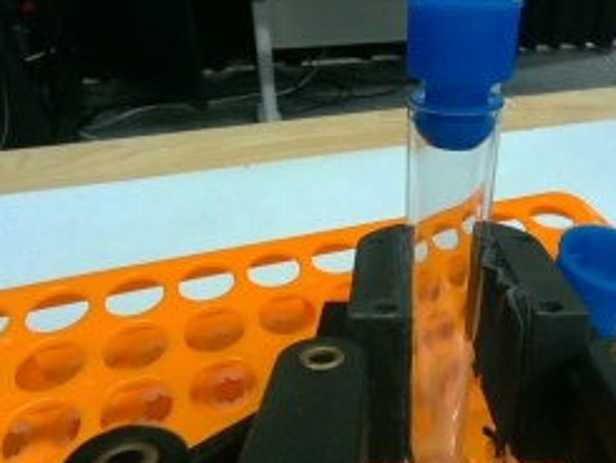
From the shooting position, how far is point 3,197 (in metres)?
0.323

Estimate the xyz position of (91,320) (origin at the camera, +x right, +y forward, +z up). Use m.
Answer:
(-0.065, 0.177, -0.028)

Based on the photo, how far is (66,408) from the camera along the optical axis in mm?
152

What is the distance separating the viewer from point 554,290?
7.4 cm

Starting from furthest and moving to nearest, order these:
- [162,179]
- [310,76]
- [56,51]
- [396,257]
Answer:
[310,76], [56,51], [162,179], [396,257]

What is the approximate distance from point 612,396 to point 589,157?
32.8 cm

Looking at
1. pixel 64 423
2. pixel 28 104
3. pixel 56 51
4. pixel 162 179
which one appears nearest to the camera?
pixel 64 423

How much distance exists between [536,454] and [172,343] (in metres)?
0.115

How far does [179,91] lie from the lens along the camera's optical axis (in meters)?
1.639

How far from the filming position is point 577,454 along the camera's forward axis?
68 millimetres

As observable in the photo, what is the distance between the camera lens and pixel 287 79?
6.638 ft

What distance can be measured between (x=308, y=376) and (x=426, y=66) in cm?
4.0

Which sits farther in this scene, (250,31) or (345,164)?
(250,31)

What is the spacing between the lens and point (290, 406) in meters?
0.062

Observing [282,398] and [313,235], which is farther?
[313,235]

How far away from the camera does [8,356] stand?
0.168m

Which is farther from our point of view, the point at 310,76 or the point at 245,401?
the point at 310,76

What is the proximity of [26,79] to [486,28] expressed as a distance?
4.733 ft

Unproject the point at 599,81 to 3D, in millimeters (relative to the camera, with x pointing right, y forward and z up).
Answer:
(1168, 2058, 605)

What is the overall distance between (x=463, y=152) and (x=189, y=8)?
60.27 inches

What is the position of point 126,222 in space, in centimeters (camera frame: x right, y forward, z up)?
(-9.2, 30.1, 0.4)

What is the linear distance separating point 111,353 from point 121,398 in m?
0.018

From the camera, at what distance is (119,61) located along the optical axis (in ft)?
5.764
